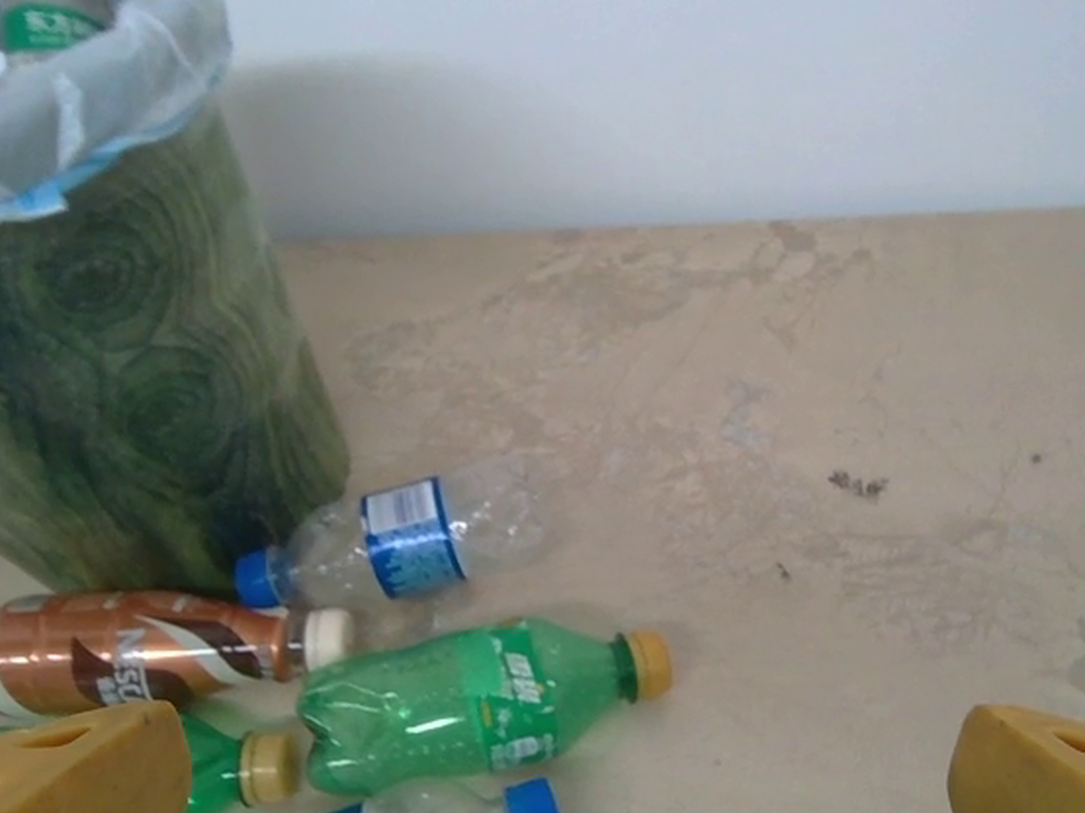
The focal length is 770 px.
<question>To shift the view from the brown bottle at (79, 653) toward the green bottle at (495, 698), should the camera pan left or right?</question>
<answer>Right</answer>
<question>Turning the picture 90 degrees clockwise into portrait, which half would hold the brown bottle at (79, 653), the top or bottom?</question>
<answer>Top</answer>
